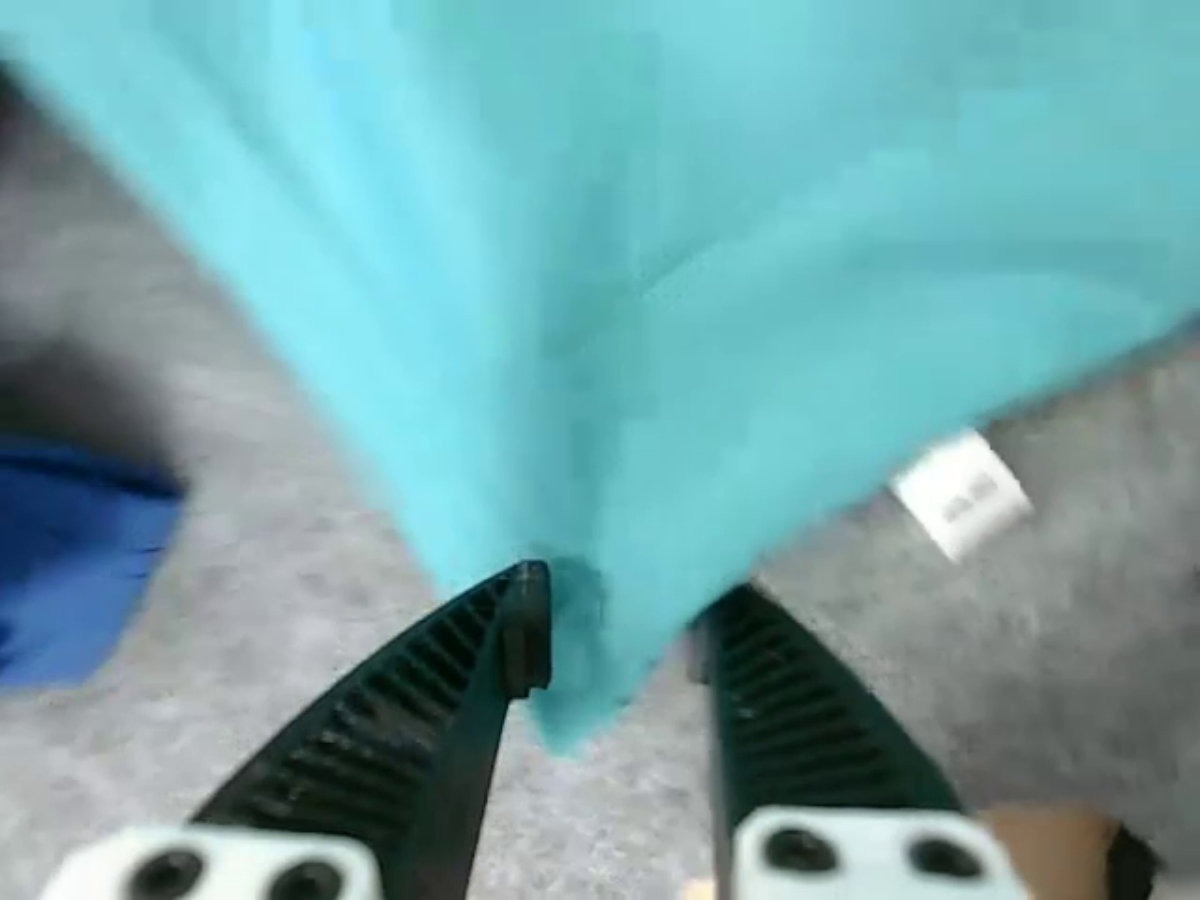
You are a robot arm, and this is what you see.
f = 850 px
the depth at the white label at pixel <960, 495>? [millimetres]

approximately 132 millimetres

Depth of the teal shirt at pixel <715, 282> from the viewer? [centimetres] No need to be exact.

approximately 12 centimetres

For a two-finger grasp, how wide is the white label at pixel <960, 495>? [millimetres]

approximately 15 millimetres

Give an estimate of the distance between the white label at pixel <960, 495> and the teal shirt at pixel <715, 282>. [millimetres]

approximately 51 millimetres

